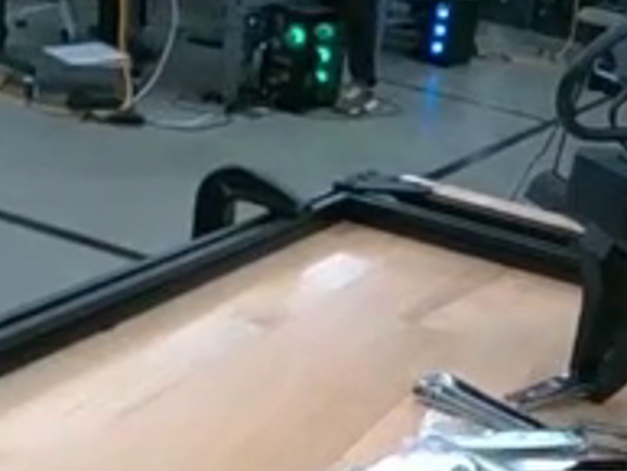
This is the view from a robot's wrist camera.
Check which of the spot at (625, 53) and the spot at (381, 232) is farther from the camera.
the spot at (381, 232)
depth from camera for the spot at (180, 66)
404.2 cm
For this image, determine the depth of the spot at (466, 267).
80.1 cm
